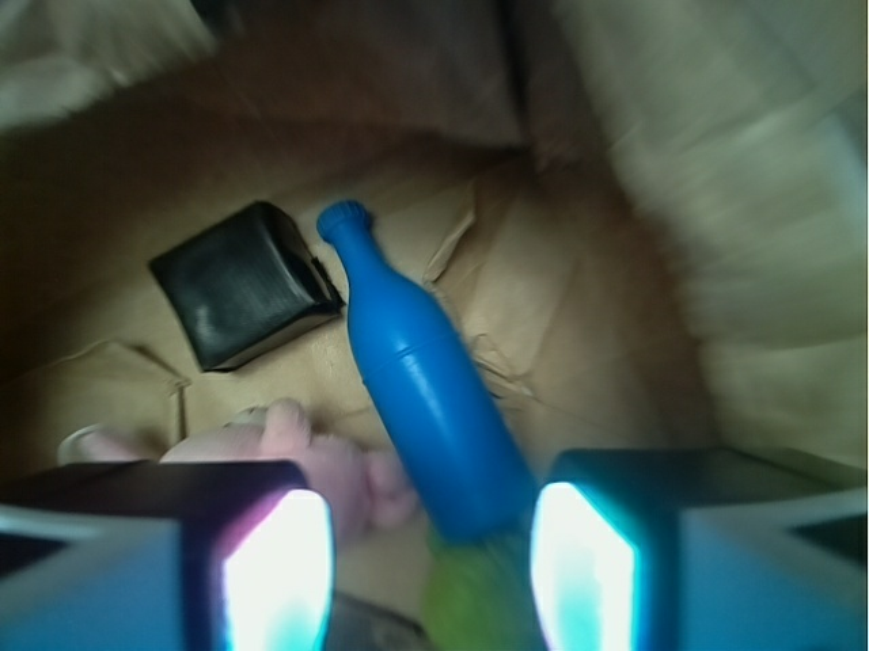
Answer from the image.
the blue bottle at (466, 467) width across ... 3.1 centimetres
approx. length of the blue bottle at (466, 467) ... 10.9 centimetres
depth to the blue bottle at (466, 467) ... 12.2 centimetres
